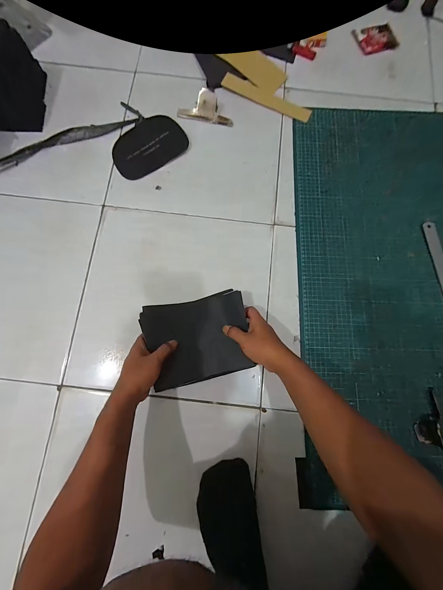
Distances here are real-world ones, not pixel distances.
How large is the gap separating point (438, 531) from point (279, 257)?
44.3 centimetres

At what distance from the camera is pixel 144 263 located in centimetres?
51.7

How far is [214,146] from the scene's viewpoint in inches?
23.10

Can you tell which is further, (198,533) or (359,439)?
(198,533)

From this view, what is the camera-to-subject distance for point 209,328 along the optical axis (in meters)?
0.466

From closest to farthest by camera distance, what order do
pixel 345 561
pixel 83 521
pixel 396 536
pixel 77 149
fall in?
1. pixel 396 536
2. pixel 83 521
3. pixel 345 561
4. pixel 77 149

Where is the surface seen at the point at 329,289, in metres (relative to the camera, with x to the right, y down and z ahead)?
(0.236, -0.011, 0.519)

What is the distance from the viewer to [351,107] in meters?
0.630

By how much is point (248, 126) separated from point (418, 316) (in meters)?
0.599

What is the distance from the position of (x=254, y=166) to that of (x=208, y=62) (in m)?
0.347

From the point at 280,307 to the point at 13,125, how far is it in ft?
2.601

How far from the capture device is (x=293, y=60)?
65.1 cm

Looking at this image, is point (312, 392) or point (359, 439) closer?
point (359, 439)

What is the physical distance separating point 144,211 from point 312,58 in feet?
2.094

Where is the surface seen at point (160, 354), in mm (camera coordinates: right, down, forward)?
(-106, 104, 408)

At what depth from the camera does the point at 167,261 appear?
512 millimetres

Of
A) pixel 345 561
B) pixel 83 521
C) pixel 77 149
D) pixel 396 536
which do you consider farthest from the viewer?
pixel 77 149

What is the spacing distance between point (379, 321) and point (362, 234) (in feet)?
0.661

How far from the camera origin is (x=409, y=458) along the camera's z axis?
25.2 centimetres

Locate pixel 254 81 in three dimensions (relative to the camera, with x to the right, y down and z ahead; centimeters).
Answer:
(8.9, -57.1, 63.5)

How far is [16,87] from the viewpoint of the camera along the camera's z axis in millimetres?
565

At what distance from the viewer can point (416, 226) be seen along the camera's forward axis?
1.805 ft

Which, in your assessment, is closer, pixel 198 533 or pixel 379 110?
pixel 198 533
